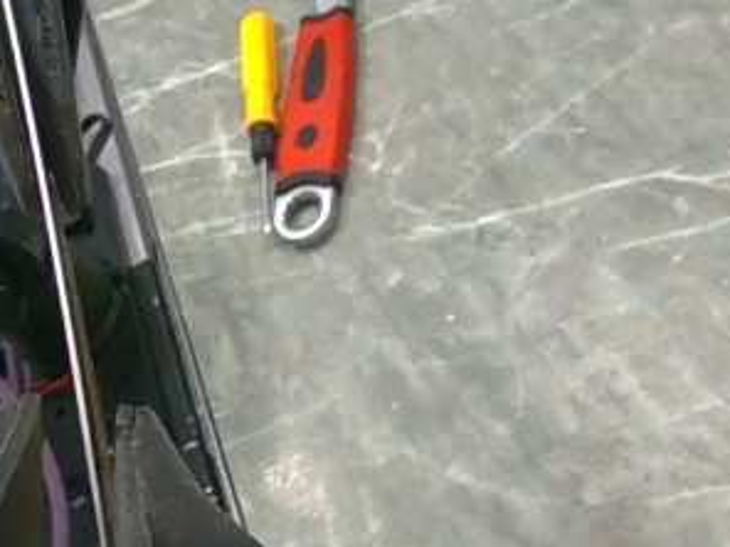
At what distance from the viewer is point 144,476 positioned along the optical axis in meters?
0.108

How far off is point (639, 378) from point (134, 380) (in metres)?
0.231

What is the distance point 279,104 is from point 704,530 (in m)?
0.292

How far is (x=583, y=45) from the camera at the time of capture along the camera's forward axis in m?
0.517

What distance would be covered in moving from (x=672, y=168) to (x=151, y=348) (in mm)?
247

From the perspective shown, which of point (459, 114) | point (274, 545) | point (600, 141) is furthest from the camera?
point (459, 114)

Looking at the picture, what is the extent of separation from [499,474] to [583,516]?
35 mm

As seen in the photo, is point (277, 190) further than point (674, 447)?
Yes

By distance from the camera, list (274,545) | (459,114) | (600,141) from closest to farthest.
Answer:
(274,545)
(600,141)
(459,114)

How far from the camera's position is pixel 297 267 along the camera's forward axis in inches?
20.57

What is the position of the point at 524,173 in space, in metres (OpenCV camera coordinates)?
(0.066, -0.044, 0.497)

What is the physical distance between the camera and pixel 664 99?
1.601 ft

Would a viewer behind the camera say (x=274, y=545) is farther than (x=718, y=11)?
No

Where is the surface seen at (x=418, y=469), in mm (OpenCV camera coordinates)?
(19, 80, 451)

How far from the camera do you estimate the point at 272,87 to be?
0.568 metres

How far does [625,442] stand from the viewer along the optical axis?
425 millimetres

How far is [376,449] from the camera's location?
1.515 feet

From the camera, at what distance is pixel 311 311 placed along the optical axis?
19.94 inches

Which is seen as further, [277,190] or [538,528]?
[277,190]

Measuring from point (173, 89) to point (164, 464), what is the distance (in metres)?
0.530

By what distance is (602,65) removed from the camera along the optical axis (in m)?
0.508

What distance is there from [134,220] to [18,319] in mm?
133

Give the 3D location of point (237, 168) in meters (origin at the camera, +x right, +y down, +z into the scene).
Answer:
(-0.068, -0.055, 0.569)
